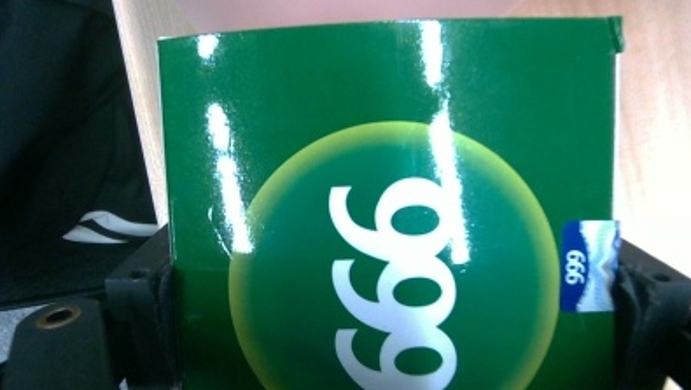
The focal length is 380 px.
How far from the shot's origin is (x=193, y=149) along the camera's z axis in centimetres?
6.6

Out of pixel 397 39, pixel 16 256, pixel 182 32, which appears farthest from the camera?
pixel 16 256

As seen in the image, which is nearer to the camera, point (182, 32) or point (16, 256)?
point (182, 32)

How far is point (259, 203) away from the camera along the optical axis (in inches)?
2.58

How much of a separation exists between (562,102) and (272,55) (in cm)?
4.9

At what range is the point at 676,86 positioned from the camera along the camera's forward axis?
21.9 cm

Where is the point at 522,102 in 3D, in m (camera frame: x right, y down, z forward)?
(0.029, -0.015, 0.063)

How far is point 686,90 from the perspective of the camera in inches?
8.65

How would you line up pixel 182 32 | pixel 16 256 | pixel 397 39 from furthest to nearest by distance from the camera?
pixel 16 256, pixel 182 32, pixel 397 39

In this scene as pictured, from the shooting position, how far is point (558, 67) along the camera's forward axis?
0.206 ft

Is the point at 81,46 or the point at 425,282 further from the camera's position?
the point at 81,46

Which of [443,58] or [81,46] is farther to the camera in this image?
[81,46]

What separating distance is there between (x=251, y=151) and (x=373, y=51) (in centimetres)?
2.6

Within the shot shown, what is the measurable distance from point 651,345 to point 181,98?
92 mm

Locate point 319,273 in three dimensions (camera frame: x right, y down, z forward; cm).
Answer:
(-0.5, 1.4, 6.6)

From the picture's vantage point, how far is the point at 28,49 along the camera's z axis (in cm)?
19.4

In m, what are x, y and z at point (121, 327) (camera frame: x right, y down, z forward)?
(-0.040, 0.024, 0.066)

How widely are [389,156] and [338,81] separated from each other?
0.01 m

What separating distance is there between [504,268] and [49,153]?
28.6 cm

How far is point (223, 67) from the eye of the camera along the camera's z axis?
0.06m

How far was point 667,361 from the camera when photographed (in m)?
0.07

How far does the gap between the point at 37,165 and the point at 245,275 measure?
0.868 feet

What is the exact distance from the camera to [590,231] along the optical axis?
0.218ft
